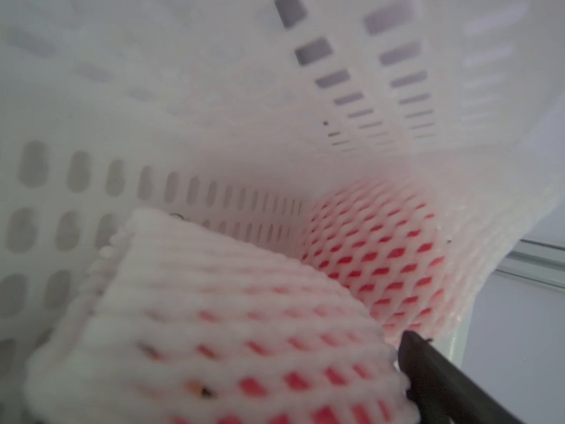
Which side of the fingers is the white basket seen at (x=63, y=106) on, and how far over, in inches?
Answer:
Probably 1.9 in to the left.
